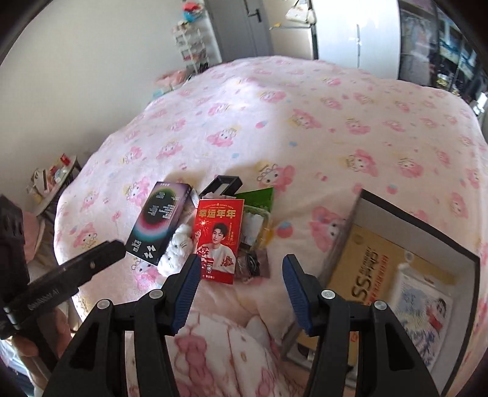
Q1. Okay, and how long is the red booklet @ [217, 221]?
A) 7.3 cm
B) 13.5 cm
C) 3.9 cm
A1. B

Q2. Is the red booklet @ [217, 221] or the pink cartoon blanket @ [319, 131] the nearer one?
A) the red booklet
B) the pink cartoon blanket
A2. A

